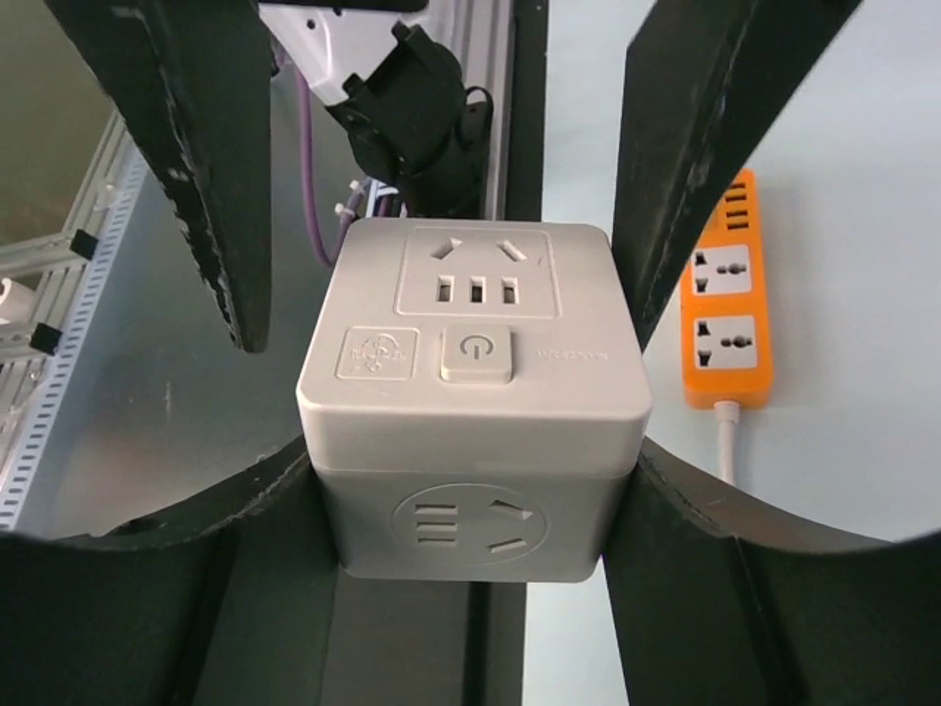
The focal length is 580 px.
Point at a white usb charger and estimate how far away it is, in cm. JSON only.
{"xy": [475, 390], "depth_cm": 9.7}
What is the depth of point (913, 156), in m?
0.381
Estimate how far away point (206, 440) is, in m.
0.515
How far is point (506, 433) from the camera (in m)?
0.098
